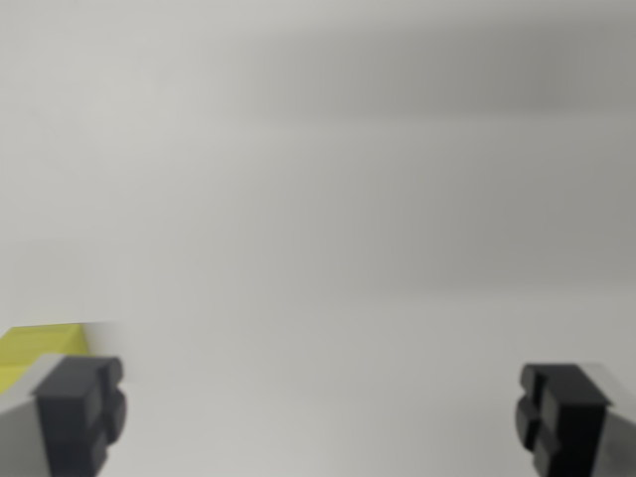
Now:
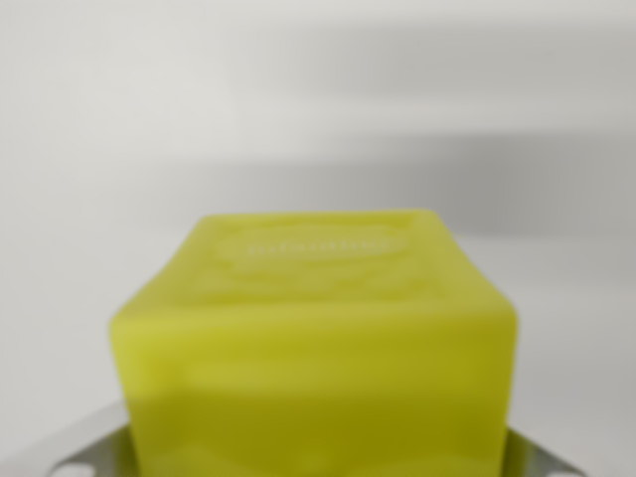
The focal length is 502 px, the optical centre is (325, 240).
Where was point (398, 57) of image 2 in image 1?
[91, 280]
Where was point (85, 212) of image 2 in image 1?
out of view
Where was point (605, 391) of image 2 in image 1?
out of view
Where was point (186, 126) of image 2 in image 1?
out of view
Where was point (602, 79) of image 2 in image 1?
[248, 286]
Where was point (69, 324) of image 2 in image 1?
out of view
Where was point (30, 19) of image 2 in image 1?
out of view
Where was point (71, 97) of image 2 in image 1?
out of view
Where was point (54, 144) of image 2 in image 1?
out of view
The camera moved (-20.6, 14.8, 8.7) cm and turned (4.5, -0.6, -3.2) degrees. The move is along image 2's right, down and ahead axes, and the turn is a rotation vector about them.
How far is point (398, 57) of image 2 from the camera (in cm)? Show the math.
Match in image 1: (91, 280)
Lens distortion: small
Without the rotation = (91, 280) rotated by (-4.5, 0.6, 3.2) degrees = (92, 307)
Parallax in x = 92 - 398 = -306 px
Pixels from centre = 92 - 325 = -233 px
Depth = (focal length * move right - pixels from centre * move ahead) / parallax = (502 * (-20.6) - (-233) * 8.7) / (-306) = (-10341.2 - (-2027.1)) / (-306) = -8314.1 / (-306) = 27.2 cm
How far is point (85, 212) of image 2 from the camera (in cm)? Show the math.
Match in image 1: out of view, so can't triangulate
Depth: about 30.1 cm
